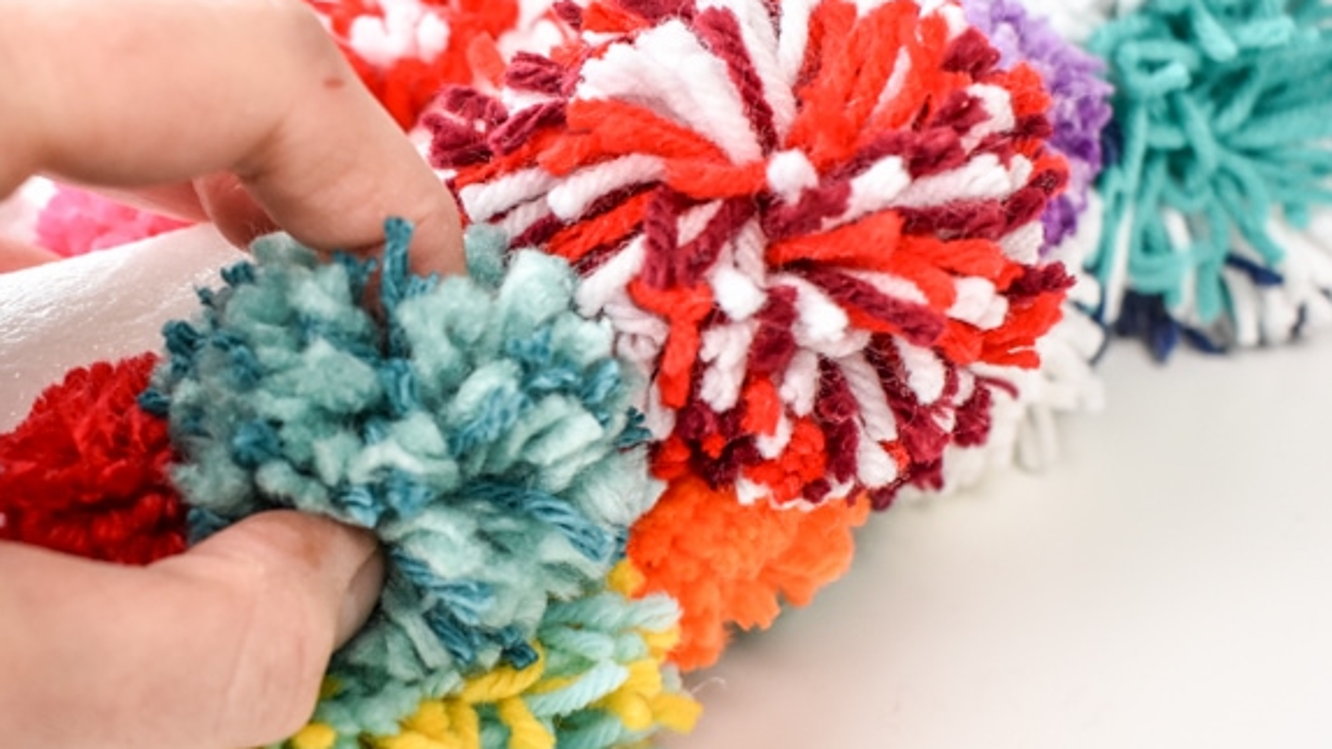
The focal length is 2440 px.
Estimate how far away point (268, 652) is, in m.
0.26
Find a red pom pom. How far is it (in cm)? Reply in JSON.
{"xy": [89, 471], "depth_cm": 27.7}
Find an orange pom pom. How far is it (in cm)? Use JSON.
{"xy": [736, 560], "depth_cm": 31.5}
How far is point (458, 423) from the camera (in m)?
0.28
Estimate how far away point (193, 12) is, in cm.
26.7
